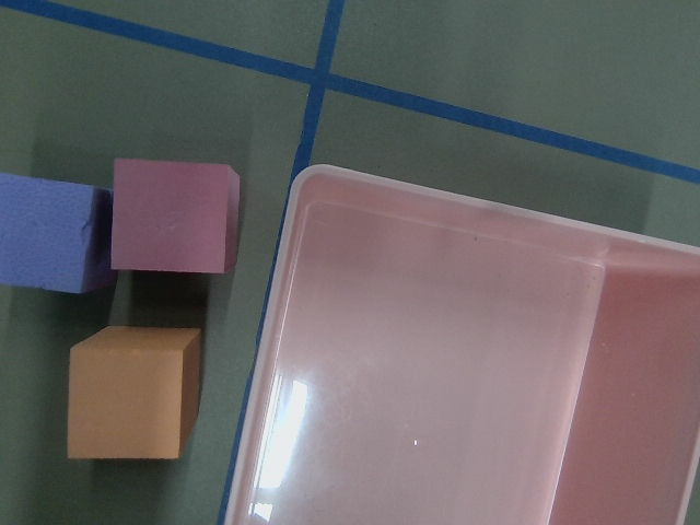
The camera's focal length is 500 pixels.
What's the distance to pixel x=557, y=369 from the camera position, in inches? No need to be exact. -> 14 in
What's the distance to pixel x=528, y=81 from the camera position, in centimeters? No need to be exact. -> 35 cm
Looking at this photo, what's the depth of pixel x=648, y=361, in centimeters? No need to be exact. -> 32 cm
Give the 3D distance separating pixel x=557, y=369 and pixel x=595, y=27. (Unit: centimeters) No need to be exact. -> 24 cm
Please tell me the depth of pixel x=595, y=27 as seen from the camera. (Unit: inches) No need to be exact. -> 14 in
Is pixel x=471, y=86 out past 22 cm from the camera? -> yes
